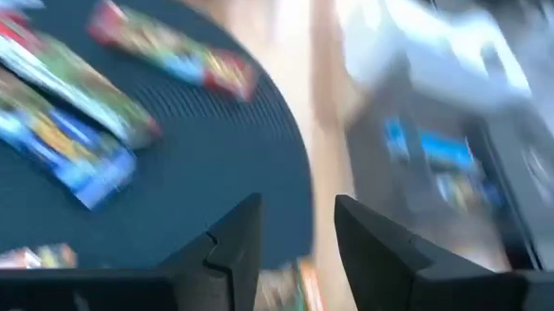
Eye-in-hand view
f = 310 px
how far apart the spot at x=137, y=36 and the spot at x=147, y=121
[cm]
7.6 cm
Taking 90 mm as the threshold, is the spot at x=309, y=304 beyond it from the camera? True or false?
true
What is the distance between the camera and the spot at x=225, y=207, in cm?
20.7 cm
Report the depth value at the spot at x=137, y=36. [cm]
23.0 cm
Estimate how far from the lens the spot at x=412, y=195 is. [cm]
25.5 cm
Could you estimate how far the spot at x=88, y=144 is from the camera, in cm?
17.5 cm
